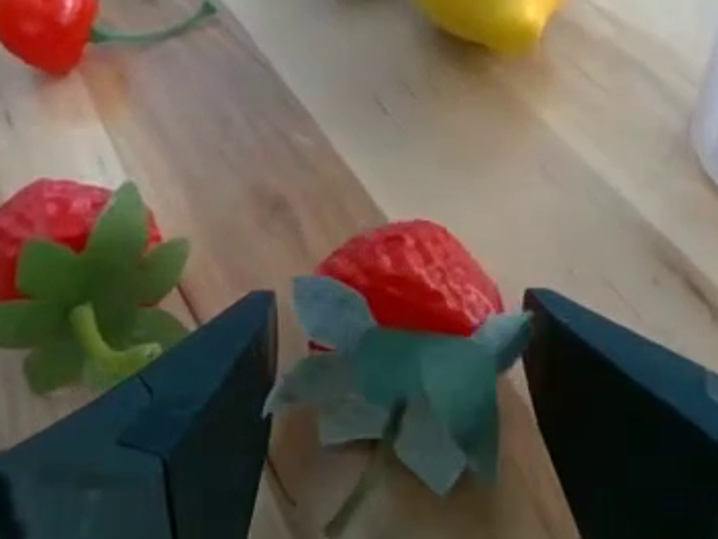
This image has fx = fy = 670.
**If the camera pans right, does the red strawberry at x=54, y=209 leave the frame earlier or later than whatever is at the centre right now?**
earlier

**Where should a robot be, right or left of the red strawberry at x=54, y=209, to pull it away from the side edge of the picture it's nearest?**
right

